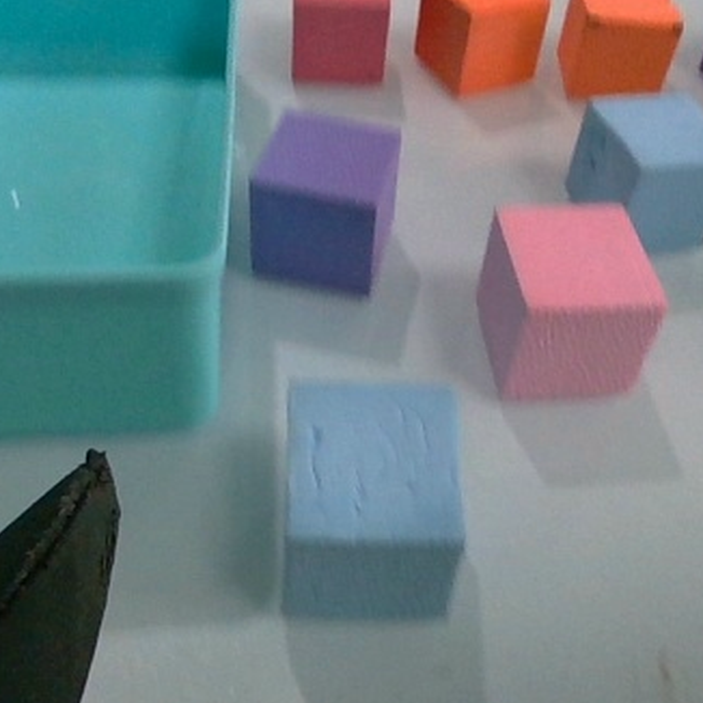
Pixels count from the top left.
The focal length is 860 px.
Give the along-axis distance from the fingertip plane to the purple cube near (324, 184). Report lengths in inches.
Estimated 10.5 in.
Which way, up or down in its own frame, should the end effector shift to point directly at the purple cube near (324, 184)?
The gripper should go down.
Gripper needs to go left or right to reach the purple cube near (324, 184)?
Left, that's it.
